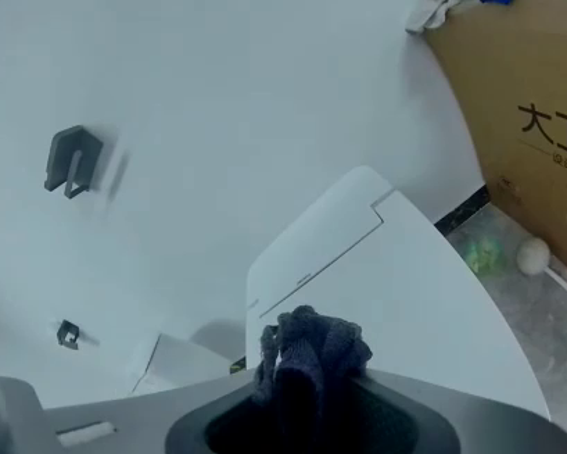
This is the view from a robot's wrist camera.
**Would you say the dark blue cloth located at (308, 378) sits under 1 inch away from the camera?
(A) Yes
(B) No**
B

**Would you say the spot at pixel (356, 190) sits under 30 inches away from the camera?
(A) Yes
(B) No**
A

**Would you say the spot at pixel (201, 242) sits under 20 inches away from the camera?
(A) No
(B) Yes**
A

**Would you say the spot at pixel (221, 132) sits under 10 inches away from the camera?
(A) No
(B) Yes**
A

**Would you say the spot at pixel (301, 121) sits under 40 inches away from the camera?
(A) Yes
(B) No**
A

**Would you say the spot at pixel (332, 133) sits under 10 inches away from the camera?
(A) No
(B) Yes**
A

